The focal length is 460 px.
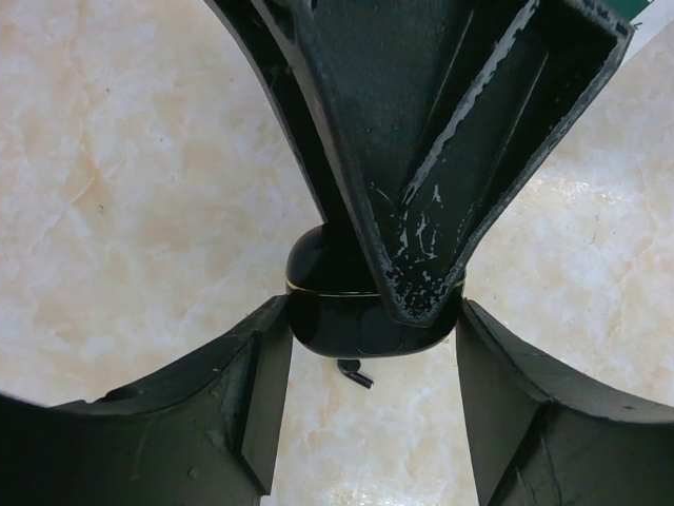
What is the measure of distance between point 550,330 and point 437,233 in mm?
243

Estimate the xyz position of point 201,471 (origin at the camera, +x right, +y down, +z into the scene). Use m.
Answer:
(-0.022, 0.035, 0.074)

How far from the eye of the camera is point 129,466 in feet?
0.18

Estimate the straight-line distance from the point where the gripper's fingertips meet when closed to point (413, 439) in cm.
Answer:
19.8

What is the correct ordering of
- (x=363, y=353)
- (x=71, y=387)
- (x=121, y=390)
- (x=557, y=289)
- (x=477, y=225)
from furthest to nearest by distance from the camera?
(x=71, y=387), (x=557, y=289), (x=363, y=353), (x=477, y=225), (x=121, y=390)

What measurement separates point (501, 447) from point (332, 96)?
0.08 m

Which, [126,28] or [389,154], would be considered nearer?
[389,154]

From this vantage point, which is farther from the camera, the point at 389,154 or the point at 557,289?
the point at 557,289

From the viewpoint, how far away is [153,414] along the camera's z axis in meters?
0.06

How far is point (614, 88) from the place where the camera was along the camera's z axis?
31.3cm

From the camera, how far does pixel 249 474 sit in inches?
3.93

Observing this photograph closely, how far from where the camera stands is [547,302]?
12.11 inches

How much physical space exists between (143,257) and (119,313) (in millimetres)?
43

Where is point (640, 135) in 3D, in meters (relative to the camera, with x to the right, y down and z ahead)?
(0.218, -0.085, 0.309)

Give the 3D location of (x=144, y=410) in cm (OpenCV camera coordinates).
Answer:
(-2.6, 2.1, 6.4)

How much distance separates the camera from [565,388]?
74 mm

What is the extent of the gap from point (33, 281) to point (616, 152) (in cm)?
42.7

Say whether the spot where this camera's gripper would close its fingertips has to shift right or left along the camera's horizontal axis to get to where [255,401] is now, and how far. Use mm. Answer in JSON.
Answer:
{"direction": "left", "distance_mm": 30}

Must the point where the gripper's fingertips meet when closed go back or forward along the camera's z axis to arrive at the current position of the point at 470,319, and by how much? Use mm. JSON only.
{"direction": "back", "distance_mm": 28}

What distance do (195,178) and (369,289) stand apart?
0.24 meters

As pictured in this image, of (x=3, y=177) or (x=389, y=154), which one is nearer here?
(x=389, y=154)

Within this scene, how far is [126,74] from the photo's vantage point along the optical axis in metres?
0.34

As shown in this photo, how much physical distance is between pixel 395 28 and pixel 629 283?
0.30 m

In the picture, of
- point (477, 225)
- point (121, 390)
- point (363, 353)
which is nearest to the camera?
point (121, 390)

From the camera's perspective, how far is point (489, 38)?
0.09m

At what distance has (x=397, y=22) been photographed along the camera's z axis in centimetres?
8.2

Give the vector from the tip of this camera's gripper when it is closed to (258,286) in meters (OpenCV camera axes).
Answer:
(-0.066, 0.004, 0.176)
